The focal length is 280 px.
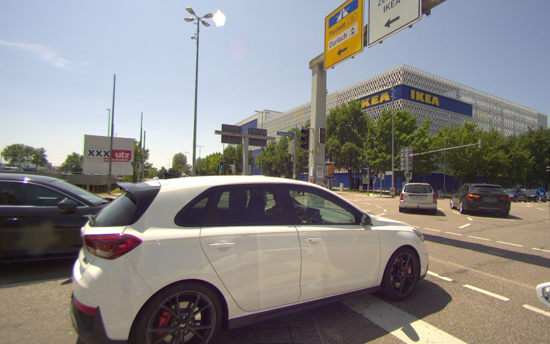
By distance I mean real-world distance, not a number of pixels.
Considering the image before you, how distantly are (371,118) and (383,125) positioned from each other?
1308cm

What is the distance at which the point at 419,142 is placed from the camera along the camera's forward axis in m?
47.6

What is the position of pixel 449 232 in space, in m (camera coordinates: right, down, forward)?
(4.81, 1.57, 7.86)

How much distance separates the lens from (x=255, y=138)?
93.8ft

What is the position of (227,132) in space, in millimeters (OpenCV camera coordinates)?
(-4656, -3801, 26720)

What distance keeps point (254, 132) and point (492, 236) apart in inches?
896

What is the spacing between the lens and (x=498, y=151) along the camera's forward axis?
5182 centimetres

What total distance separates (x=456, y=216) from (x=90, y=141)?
116 ft

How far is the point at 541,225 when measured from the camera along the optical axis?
9.52 m

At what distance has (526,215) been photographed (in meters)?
12.6

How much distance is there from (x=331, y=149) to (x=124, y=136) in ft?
134

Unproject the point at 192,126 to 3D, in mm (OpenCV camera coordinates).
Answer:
(-6715, -3643, 22483)

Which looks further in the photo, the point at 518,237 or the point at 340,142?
the point at 340,142

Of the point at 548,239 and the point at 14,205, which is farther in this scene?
the point at 548,239

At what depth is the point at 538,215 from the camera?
1256 centimetres

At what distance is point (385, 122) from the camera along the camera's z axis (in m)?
50.7

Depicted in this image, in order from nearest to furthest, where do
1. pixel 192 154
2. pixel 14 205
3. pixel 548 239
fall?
1. pixel 14 205
2. pixel 548 239
3. pixel 192 154

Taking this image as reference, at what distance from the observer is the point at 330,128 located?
6389 centimetres

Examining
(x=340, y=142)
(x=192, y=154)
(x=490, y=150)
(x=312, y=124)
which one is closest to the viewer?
(x=312, y=124)

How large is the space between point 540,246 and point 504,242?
64 cm

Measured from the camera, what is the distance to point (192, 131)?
884 inches

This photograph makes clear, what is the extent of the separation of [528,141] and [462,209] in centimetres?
7222

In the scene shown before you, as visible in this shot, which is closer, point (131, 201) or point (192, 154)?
point (131, 201)
